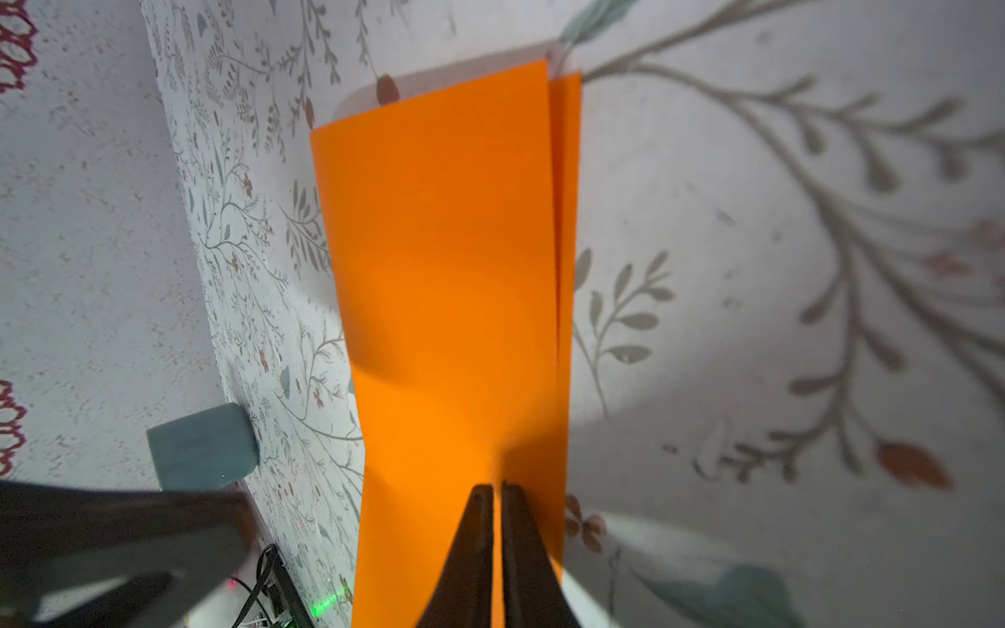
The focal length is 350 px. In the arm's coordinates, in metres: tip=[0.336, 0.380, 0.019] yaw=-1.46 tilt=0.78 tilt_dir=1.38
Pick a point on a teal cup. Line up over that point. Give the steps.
Teal cup: pixel (201, 447)
Spot straight below the gripper: (509, 494)
Gap right in the picture ≈ -0.352 m
Gap up in the picture ≈ -0.134 m, ignoring height (the point only appears above the landing spot because of the viewpoint)
Picture right, in the arm's axes = (cos(yaw), sin(yaw)) = (cos(-1.46), sin(-1.46)) = (0.111, -0.994)
Picture up, in the arm's axes = (-sin(yaw), cos(yaw)) = (0.994, 0.111)
Move = gap right × picture right + gap up × picture up = -0.352 × (0.111, -0.994) + (-0.134) × (0.994, 0.111) = (-0.172, 0.335) m
Target = tip + move = (0.336, 0.380) + (-0.172, 0.335) = (0.164, 0.715) m
Length of the move = √((-0.172)² + 0.335²) = 0.377 m
Lined up before the move (within 0.02 m)? 0.377 ≥ 0.02, so no
